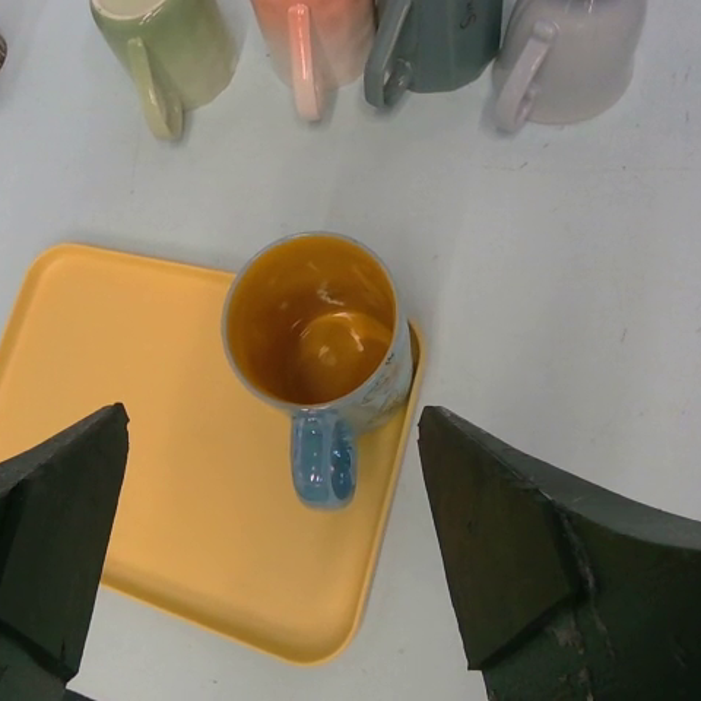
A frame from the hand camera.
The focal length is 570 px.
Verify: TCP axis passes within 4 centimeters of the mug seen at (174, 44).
no
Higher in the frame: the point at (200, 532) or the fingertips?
The fingertips are higher in the frame.
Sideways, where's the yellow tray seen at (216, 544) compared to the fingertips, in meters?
Looks like 0.037 meters left.
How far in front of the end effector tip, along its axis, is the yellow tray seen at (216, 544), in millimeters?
Roughly 55 millimeters.
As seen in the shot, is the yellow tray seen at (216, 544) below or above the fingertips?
In the shot, the yellow tray seen at (216, 544) is below the fingertips.
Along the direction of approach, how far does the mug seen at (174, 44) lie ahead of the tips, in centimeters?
The mug seen at (174, 44) is 34.3 centimeters ahead.
